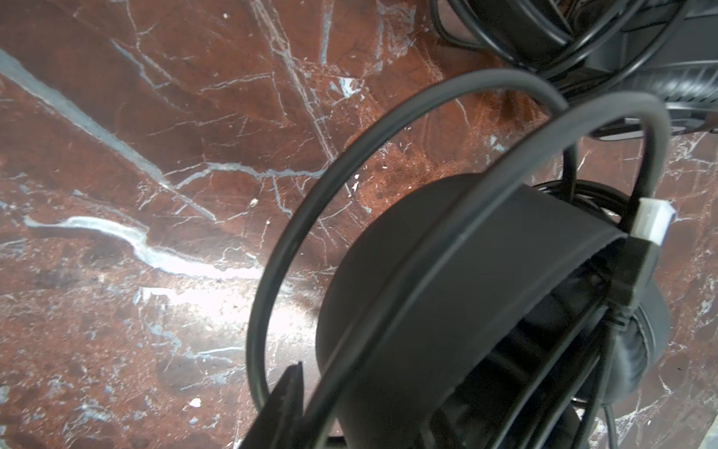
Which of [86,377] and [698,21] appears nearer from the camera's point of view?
[698,21]

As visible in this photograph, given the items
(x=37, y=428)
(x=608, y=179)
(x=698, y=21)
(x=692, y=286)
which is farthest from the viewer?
(x=692, y=286)

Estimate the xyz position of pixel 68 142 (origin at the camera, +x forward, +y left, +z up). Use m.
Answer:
(0.127, 0.129, 0.034)

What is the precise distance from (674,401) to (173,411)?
23.88 inches

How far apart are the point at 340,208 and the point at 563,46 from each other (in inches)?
5.17

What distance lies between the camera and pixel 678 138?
10.97 inches

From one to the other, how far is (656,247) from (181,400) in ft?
0.786

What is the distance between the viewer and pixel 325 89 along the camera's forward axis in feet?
0.520

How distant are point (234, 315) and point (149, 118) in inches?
4.20

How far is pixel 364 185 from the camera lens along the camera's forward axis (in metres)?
0.181

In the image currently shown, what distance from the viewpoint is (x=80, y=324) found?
0.481ft

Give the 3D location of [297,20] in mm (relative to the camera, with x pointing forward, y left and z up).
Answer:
(145, 31, 96)

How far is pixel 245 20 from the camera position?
13.8 centimetres

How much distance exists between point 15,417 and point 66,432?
0.023 meters

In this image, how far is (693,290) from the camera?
363 millimetres

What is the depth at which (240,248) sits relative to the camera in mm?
165

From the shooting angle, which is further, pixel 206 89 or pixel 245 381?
pixel 245 381

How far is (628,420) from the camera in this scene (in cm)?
38.8

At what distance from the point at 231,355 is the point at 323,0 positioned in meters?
0.193

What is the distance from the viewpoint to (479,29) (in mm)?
150

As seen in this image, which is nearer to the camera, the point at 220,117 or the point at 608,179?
the point at 220,117

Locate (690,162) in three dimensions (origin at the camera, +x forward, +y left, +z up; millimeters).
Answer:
(295, -321, 56)

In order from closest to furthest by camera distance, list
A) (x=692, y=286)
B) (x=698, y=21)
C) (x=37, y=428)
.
(x=698, y=21)
(x=37, y=428)
(x=692, y=286)
